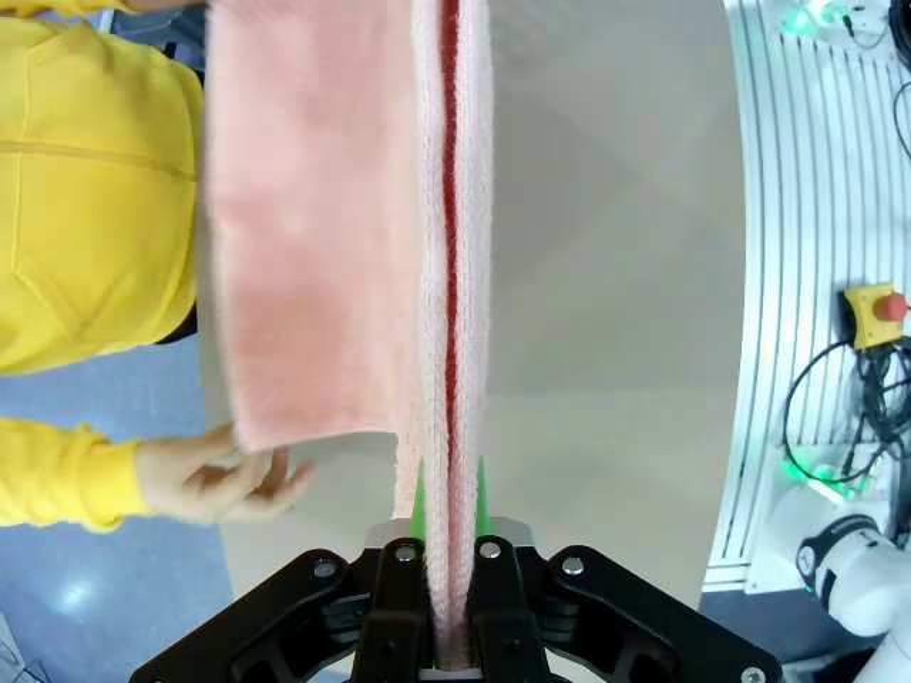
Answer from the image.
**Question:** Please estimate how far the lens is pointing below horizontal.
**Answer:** 79°.

